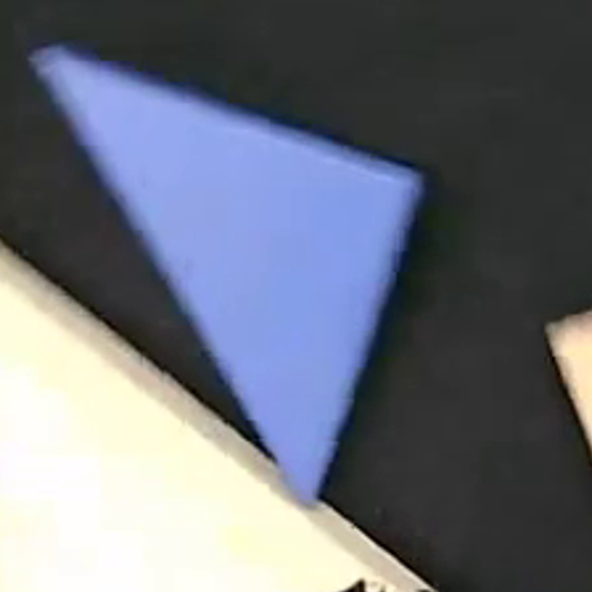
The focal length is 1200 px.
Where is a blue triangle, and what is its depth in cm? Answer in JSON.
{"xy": [273, 225], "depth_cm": 15.2}
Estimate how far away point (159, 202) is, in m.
0.151
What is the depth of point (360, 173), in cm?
15.0
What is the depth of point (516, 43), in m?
0.154
